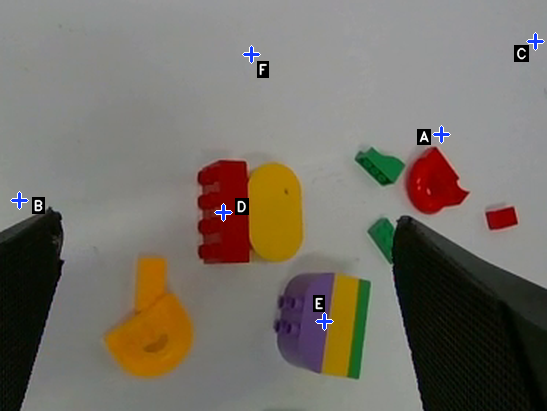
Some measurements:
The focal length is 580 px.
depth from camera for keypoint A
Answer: 48.1 cm
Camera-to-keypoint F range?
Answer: 40.8 cm
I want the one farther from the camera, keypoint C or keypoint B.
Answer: keypoint C
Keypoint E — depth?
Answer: 37.7 cm
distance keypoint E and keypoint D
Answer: 9.7 cm
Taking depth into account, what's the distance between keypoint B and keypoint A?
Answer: 33.1 cm
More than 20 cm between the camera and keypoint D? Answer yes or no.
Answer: yes
